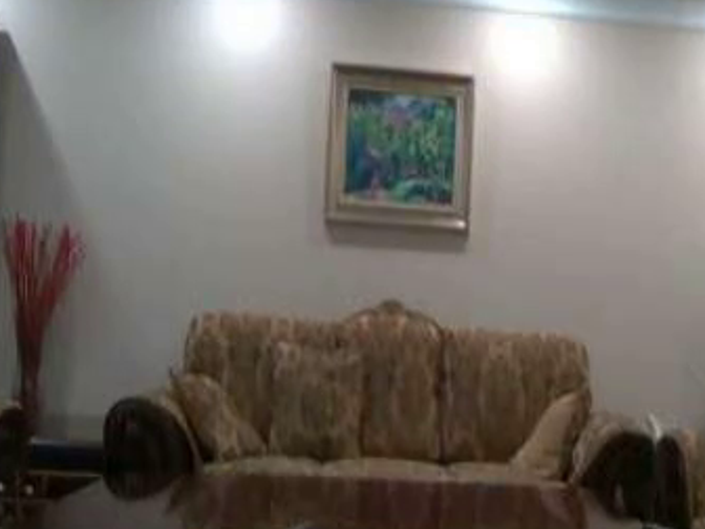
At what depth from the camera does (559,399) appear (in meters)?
3.065

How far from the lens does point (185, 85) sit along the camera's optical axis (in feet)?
12.483

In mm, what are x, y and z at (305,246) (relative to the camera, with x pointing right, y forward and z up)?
(-232, 3705, 69)

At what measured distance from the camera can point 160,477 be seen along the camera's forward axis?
7.730 feet

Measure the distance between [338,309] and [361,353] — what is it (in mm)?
362

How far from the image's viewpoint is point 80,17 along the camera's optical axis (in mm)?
3868

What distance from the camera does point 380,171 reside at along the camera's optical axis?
3.702 meters

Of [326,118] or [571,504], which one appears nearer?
[571,504]

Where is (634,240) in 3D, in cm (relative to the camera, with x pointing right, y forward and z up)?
(156.0, 357.9, 10.5)

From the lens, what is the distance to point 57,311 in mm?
3756

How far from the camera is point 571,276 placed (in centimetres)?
359.5

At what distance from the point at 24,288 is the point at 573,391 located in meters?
2.745

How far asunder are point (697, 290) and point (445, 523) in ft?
7.916

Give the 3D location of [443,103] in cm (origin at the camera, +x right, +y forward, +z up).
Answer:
(50.9, 369.0, 65.1)

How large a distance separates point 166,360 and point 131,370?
0.610 feet

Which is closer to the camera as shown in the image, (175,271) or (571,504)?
(571,504)

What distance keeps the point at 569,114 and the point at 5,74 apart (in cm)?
299.7

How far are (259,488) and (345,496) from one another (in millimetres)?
287

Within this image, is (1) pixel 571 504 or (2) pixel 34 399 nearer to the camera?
(1) pixel 571 504

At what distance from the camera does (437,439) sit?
128.07 inches

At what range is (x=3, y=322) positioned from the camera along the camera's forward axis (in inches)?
148.93
